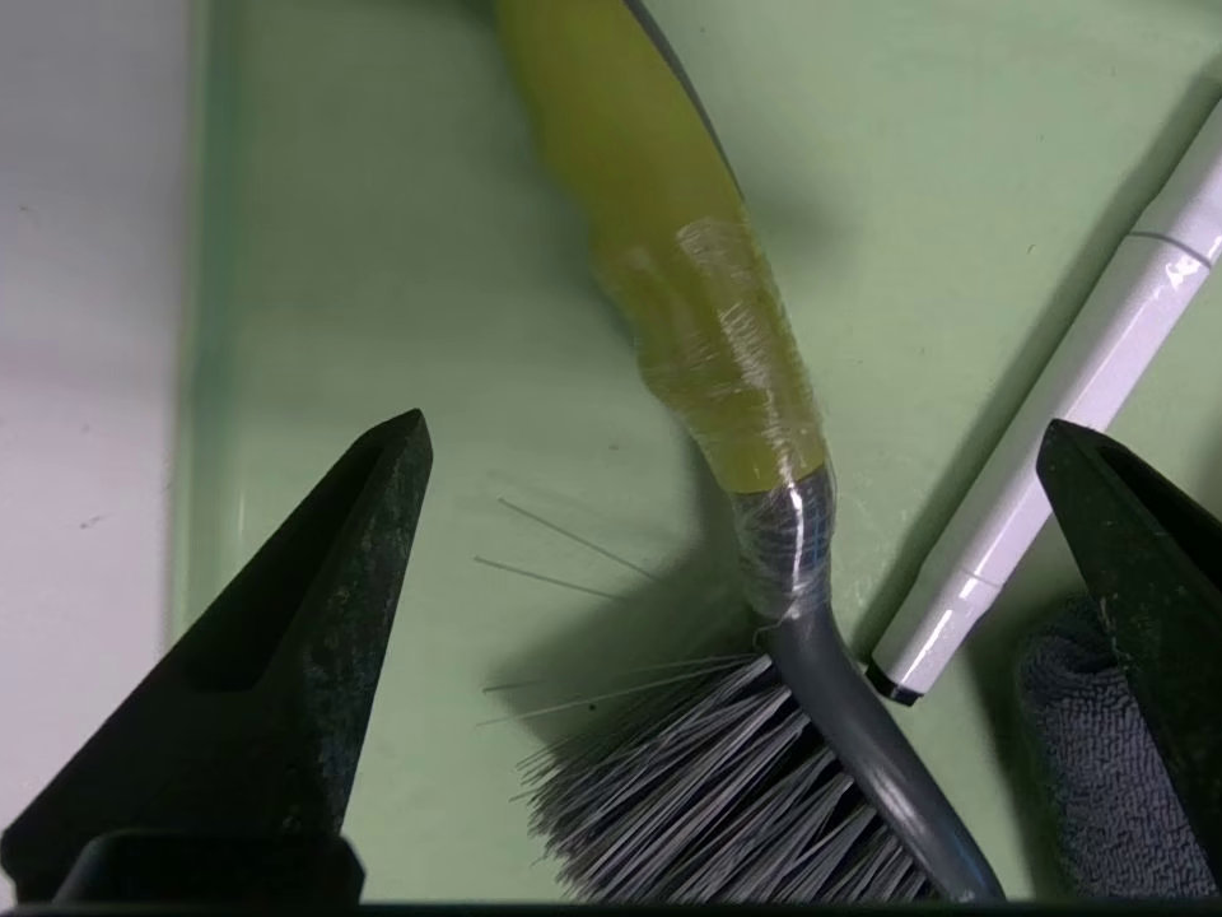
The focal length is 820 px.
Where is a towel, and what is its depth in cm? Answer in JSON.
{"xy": [1097, 764], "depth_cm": 17.6}
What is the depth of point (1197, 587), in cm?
8.5
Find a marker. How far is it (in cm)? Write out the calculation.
Pixel: (1115, 358)
Opposite edges: (1049, 362), (1119, 408)
Apparent span = sqrt((1119 - 1049)^2 + (408 - 362)^2) = 84 px
Actual span ≈ 1.8 cm
Distance = focal length * actual span / apparent span = 820 * 1.8 / 84 = 17.6 cm
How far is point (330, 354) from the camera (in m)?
0.16
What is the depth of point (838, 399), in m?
0.18
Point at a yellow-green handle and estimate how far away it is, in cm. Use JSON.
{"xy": [681, 282], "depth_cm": 14.0}
